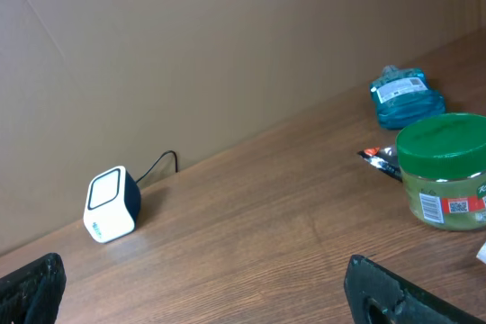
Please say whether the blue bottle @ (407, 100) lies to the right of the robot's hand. Yes
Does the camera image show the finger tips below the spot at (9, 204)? Yes.
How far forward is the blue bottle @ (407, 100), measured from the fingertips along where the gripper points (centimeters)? I'd say 33.2 centimeters.
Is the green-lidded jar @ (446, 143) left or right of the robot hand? Looks like right.
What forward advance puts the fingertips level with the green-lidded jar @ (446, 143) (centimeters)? Close to 14.7 centimeters.
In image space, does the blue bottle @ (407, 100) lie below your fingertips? No.
